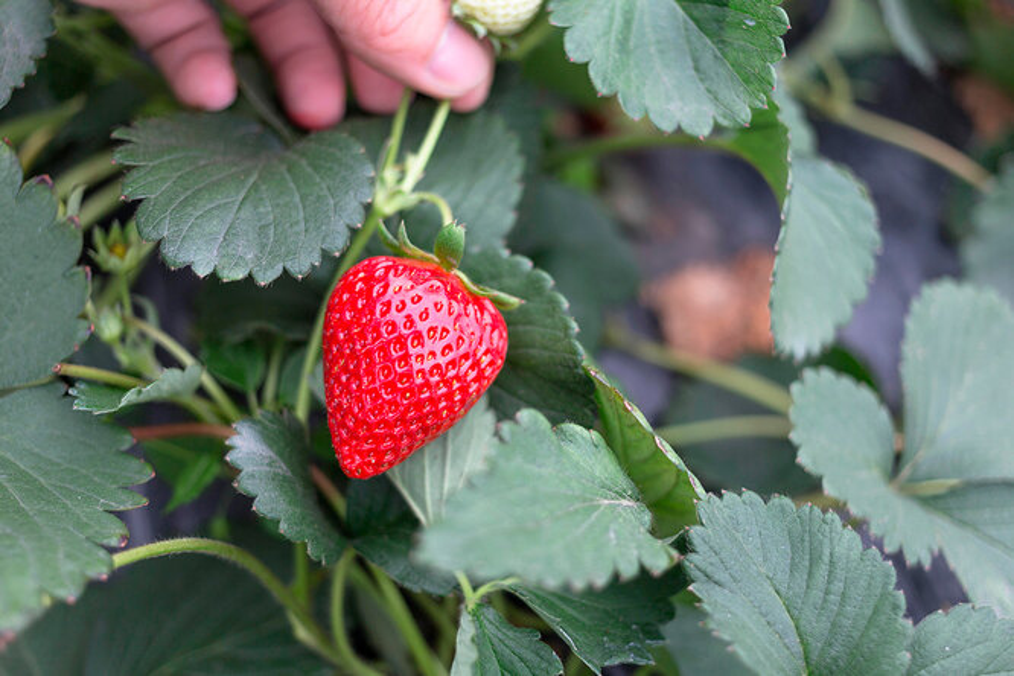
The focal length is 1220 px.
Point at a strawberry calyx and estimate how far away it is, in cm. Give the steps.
Pixel: (446, 259)
Endpoints: (381, 224), (521, 303)
Apparent size = sqrt((521 - 381)**2 + (303 - 224)**2) = 161 px
Real size ~ 2.8 cm
Depth = focal length * real size / apparent size = 1220 * 2.8 / 161 = 21.2 cm
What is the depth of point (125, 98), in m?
0.288
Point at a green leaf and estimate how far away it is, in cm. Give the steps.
Pixel: (241, 195)
Endpoints: (125, 180), (363, 210)
Apparent size = sqrt((363 - 125)**2 + (210 - 180)**2) = 240 px
Real size ~ 4.4 cm
Depth = focal length * real size / apparent size = 1220 * 4.4 / 240 = 22.4 cm
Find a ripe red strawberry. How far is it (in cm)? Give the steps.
Pixel: (404, 360)
Endpoints: (353, 477), (442, 268)
Apparent size = sqrt((442 - 353)**2 + (477 - 268)**2) = 227 px
Real size ~ 3.9 cm
Depth = focal length * real size / apparent size = 1220 * 3.9 / 227 = 21.0 cm
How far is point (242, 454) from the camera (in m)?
0.208
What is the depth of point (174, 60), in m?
0.259
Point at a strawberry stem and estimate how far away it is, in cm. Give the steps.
Pixel: (425, 148)
Endpoints: (404, 191), (448, 101)
Apparent size = sqrt((448 - 404)**2 + (191 - 101)**2) = 100 px
Real size ~ 1.9 cm
Depth = focal length * real size / apparent size = 1220 * 1.9 / 100 = 23.2 cm
